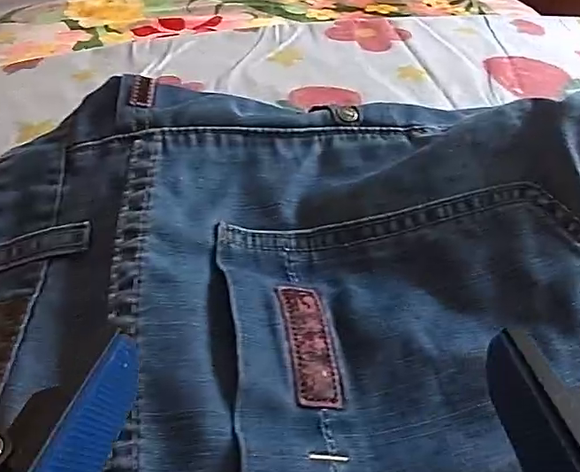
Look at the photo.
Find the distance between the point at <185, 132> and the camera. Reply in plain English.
It's roughly 8.8 inches from the lens.
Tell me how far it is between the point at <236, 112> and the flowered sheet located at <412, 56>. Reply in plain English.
7.3 inches
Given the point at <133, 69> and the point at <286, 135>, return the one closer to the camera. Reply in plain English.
The point at <286, 135> is closer.
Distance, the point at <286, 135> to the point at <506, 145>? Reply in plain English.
They're about 3.6 inches apart.
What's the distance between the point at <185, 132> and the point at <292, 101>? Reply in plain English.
It's about 4.2 inches.
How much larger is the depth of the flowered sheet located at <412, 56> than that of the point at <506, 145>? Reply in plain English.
5.9 inches.
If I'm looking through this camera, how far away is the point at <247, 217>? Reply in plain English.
Maybe 8.0 inches.
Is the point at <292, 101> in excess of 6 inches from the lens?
yes
